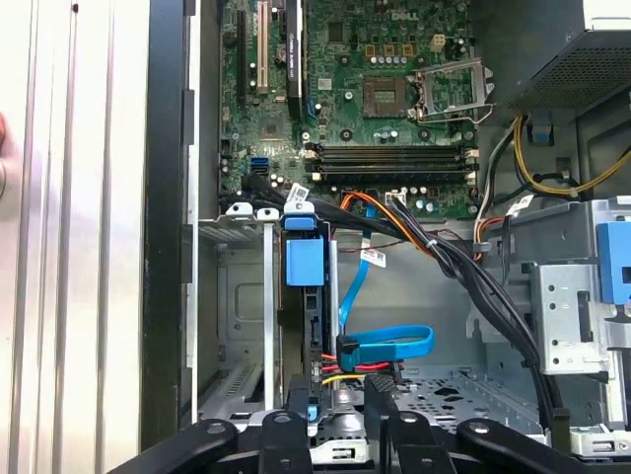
Q1. If I'm looking through this camera, how far away is point (93, 110)? Use cm. A rough figure will do. Tell me briefly.
A1. The camera depth at point (93, 110) is 39 centimeters.

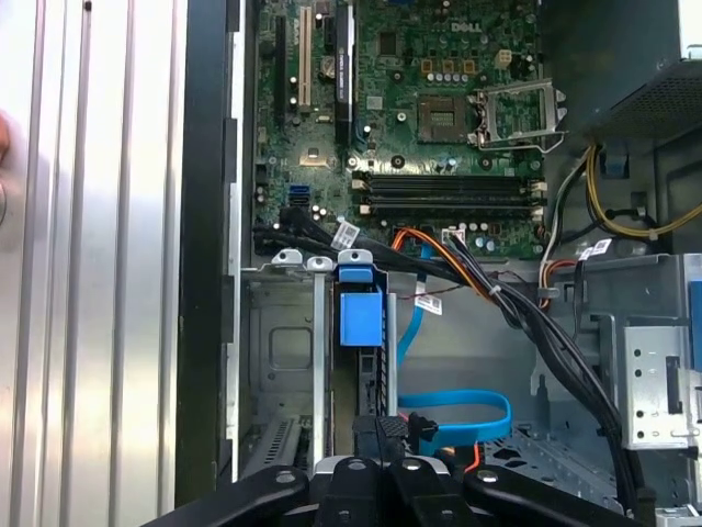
Q2. If I'm looking through this camera, how far away is point (624, 384)? Use cm. A rough figure will do. Tell me briefly.
A2. The camera depth at point (624, 384) is 22 centimeters.

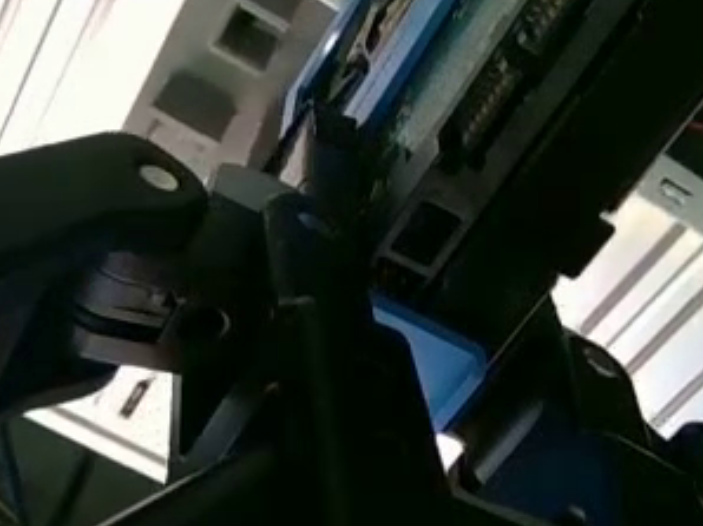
Q3. If I'm looking through this camera, how far away is point (529, 454)? Use cm. A rough figure will do. Tell me briefly.
A3. The camera depth at point (529, 454) is 12 centimeters.

